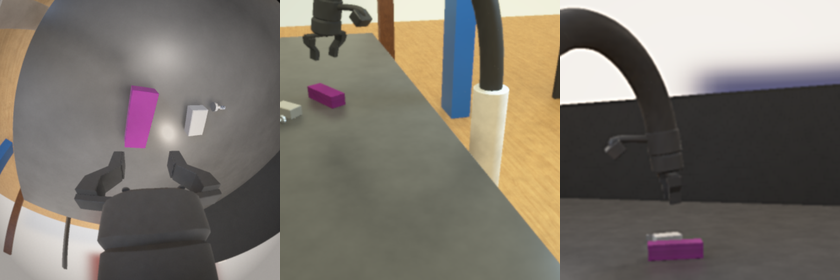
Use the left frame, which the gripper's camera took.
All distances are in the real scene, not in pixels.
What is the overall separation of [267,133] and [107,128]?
0.552 m

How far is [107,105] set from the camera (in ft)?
0.656

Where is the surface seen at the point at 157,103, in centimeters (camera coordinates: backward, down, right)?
(-20.9, -6.4, 3.1)

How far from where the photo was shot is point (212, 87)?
0.194 metres

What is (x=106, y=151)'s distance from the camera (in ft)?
0.865

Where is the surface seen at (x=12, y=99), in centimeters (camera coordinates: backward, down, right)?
(-67.7, -38.8, -116.6)

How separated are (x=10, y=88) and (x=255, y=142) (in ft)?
5.473

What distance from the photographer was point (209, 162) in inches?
13.35

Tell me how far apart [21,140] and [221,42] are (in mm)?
473

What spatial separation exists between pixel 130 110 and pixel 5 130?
166.1 cm

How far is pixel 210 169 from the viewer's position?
1.206ft

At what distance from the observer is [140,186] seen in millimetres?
369

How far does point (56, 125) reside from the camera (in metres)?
0.207

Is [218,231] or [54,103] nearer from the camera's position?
[54,103]

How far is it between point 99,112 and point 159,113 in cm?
10.5

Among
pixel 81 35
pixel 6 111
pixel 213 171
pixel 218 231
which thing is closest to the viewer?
pixel 81 35

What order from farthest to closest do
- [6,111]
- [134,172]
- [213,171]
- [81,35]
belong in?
1. [6,111]
2. [213,171]
3. [134,172]
4. [81,35]

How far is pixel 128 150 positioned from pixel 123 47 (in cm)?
20.0

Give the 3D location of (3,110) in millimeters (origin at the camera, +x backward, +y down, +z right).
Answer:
(-697, -321, -1396)

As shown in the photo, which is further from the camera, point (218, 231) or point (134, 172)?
point (218, 231)

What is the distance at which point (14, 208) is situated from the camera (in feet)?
2.462

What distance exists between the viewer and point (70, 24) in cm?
10.5
